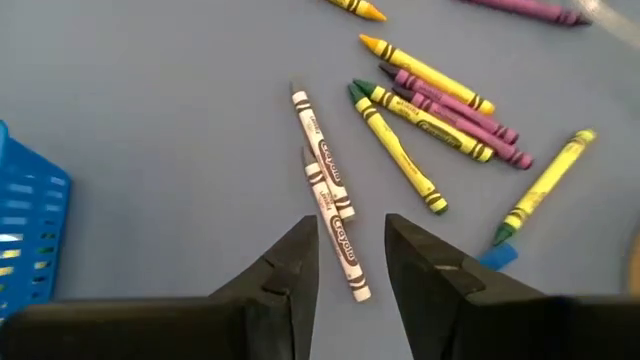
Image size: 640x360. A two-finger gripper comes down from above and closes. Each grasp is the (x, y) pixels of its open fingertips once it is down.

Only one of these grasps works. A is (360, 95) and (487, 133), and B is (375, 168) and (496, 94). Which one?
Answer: B

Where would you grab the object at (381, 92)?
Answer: [[369, 148], [474, 82]]

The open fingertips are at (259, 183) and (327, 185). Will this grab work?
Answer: No

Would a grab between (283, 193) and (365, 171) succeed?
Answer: Yes

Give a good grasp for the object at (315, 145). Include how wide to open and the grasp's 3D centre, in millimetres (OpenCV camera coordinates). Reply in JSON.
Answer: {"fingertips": [[293, 196], [358, 173]], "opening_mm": 39, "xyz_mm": [5, 3, 184]}

